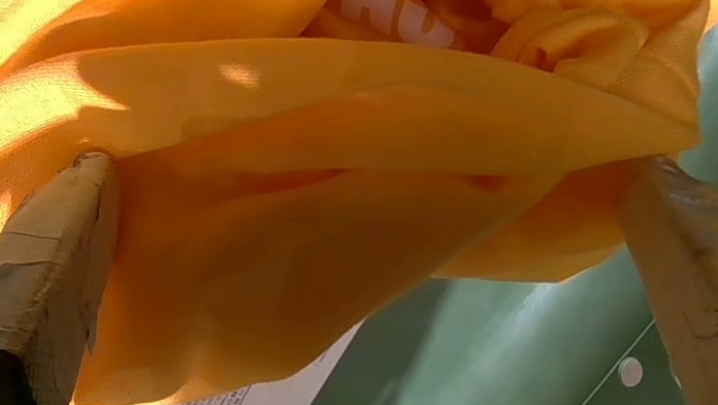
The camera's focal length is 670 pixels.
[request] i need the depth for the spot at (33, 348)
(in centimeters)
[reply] 8.7 cm
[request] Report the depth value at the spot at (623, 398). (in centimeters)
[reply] 22.7 cm
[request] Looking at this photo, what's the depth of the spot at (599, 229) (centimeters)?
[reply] 14.1 cm
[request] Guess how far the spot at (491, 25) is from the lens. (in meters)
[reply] 0.148 m
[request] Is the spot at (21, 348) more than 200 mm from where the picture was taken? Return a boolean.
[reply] false
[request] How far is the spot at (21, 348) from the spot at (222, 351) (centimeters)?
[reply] 5.5 cm
